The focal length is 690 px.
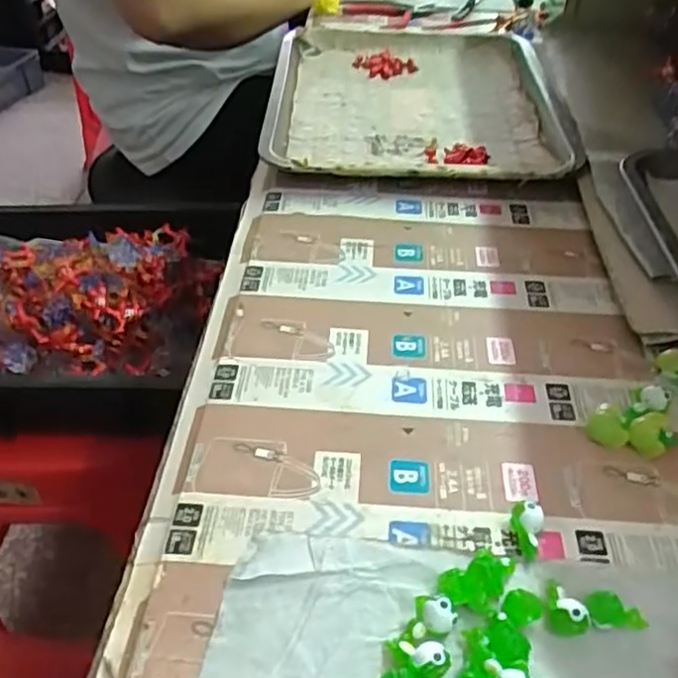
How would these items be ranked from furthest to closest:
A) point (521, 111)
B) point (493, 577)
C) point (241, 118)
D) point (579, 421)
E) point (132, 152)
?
point (132, 152) → point (241, 118) → point (521, 111) → point (579, 421) → point (493, 577)

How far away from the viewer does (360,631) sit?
0.947ft

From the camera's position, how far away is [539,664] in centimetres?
27.7

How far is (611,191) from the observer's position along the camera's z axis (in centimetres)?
51.4

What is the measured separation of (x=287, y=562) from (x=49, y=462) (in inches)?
18.24

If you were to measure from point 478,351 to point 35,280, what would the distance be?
1.884 ft

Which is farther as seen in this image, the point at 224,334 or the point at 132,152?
the point at 132,152

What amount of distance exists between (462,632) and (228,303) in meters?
0.252

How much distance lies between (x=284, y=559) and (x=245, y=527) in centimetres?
2.7

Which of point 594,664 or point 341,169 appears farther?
point 341,169

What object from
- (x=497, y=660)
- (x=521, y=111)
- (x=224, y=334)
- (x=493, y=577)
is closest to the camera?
(x=497, y=660)

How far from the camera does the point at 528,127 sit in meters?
0.628

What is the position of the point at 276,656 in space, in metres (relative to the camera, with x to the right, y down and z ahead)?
(-0.025, 0.129, 0.280)

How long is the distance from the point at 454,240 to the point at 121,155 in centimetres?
78.3

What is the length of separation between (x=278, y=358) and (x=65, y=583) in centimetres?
86.3

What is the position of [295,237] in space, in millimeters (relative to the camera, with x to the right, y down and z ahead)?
(-31, -73, 499)

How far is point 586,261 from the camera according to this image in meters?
0.490

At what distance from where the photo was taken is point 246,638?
0.287 m

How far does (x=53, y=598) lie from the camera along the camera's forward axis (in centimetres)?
107.5

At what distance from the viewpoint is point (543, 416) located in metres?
0.379

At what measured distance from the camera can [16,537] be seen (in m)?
1.194

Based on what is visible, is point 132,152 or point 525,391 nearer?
point 525,391

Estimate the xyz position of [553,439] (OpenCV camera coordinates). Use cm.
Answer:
(11.4, 5.4, 36.8)
